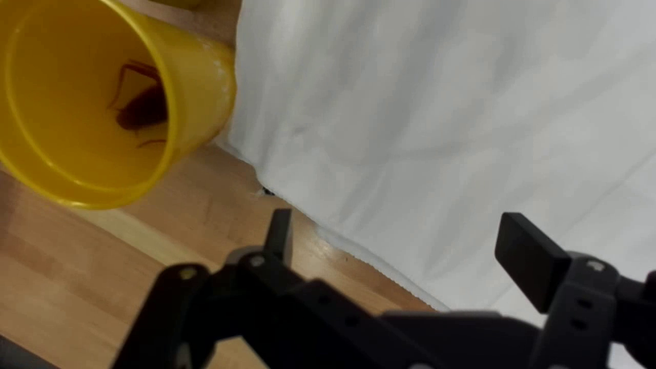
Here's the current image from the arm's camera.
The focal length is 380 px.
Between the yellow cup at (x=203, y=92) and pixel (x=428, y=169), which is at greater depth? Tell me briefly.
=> Pixel (x=428, y=169) is deeper.
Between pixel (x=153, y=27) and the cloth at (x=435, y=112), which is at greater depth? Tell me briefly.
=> The cloth at (x=435, y=112) is deeper.
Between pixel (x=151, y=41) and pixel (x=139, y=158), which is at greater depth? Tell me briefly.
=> Pixel (x=139, y=158) is deeper.
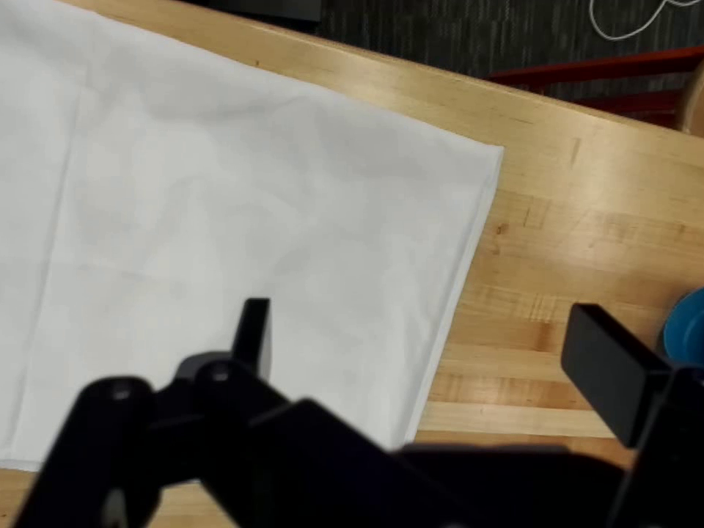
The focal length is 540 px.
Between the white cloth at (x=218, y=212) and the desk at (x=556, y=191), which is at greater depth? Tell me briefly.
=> The desk is deeper.
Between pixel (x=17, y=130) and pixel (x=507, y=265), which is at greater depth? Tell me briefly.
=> Pixel (x=507, y=265) is deeper.
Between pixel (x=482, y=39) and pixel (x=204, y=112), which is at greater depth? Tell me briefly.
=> Pixel (x=482, y=39) is deeper.
